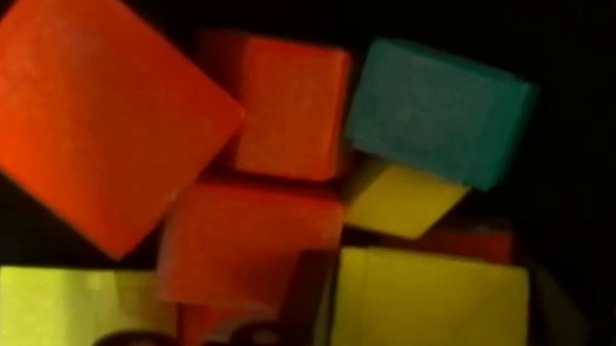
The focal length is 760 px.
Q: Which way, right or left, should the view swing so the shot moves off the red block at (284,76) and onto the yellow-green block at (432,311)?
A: Right
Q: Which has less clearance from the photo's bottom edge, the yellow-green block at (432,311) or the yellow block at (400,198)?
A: The yellow-green block
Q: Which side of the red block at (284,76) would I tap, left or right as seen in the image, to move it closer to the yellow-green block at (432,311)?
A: Left
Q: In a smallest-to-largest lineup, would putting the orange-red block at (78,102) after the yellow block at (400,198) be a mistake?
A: No
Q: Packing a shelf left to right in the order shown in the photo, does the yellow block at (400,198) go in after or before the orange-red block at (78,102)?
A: After
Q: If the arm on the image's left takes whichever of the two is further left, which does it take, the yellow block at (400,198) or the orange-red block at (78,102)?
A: The orange-red block
